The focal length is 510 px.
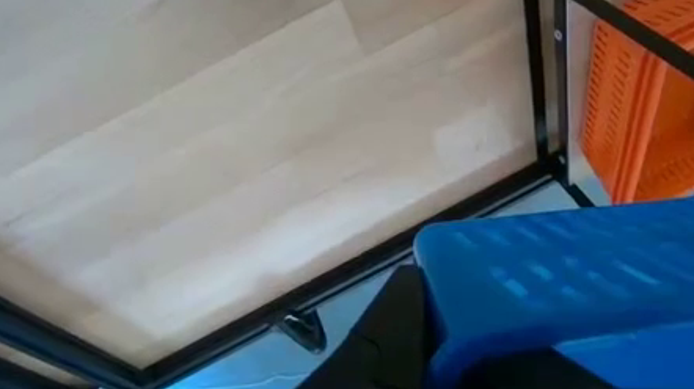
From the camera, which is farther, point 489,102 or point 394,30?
point 489,102

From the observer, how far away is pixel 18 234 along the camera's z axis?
35.6 centimetres

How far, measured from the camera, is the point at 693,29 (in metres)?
0.28

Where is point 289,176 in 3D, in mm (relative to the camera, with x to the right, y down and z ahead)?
(-44, -14, 399)

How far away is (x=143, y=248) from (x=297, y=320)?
0.17 metres

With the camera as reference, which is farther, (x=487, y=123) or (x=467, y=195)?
(x=467, y=195)

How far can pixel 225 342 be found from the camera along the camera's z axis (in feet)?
1.67

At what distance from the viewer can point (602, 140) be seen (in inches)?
14.60

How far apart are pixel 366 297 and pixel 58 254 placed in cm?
28.6

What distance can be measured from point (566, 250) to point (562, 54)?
0.30 meters

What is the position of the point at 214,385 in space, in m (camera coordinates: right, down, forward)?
(-0.144, 0.207, 0.548)

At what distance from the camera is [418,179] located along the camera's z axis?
450 millimetres

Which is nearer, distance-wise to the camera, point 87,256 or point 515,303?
point 515,303

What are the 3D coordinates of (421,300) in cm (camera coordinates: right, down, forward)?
(1.3, 1.8, 8.6)

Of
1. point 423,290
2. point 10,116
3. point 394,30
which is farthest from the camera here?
point 394,30

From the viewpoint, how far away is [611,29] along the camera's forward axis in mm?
310

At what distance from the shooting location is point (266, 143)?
1.215ft

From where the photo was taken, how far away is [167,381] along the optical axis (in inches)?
20.28

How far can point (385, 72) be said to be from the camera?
0.36 m

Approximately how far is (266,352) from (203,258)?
5.94 inches

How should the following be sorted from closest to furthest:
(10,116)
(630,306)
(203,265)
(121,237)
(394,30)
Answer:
(630,306) < (10,116) < (394,30) < (121,237) < (203,265)

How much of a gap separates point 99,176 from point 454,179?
291 millimetres

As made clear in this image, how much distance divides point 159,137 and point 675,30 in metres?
0.32
